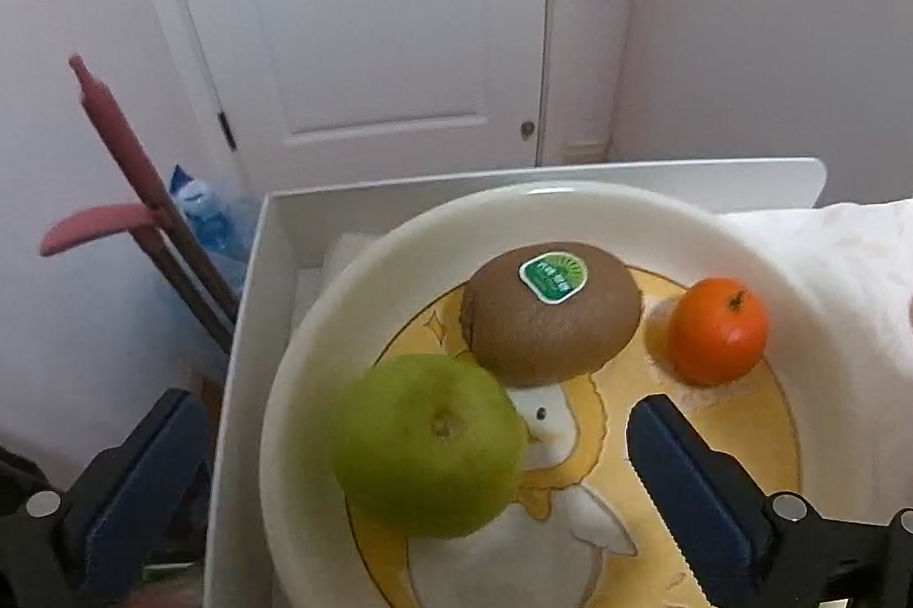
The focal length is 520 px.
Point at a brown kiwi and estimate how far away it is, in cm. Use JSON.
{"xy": [550, 314], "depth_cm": 15.0}
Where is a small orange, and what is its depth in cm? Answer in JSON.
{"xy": [717, 329], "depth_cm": 15.1}
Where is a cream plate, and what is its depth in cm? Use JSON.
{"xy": [286, 407], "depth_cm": 14.2}
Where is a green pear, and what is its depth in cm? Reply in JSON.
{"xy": [430, 446], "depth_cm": 11.6}
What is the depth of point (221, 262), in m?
0.687
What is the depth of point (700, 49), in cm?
74.3
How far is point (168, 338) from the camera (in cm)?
91.0
